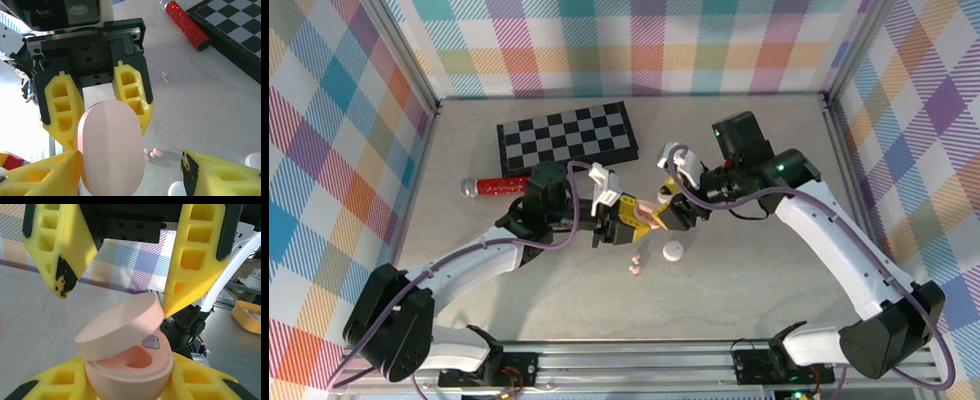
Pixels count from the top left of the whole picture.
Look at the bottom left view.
How long would a straight line from the lid near (117,327) to the surface at (173,389) be, in mm?
32 millimetres
distance from camera to the lid near (117,327), in mm?
57 millimetres
Need depth of the pink case near (126,375) from the camera. (in mm)
58 millimetres
Is the distance from the camera to the surface at (160,366) smaller than the distance from the camera to the surface at (162,232)?
yep
Compute the norm of the vector from the surface at (219,233) to the pink case near (126,375). (in mm)
74 millimetres
How far away from the viewer does the surface at (219,233) sit, in mm?
73 millimetres
The surface at (76,290) is how far from the camera, in mm?
580 millimetres
